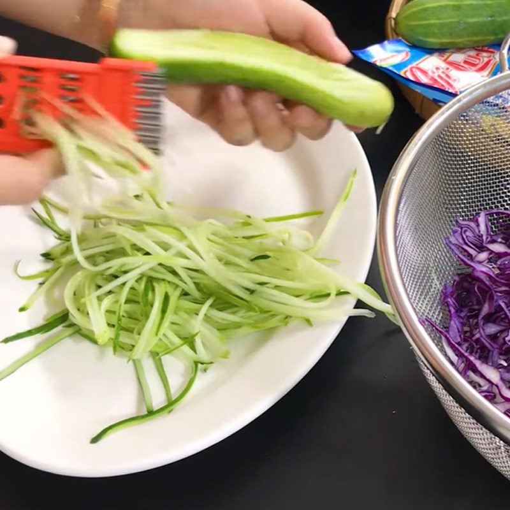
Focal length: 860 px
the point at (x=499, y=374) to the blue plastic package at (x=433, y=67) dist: 0.245m
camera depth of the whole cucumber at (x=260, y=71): 0.495m
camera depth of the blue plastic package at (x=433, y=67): 0.619m
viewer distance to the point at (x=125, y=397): 0.506m
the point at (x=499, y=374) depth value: 0.481m
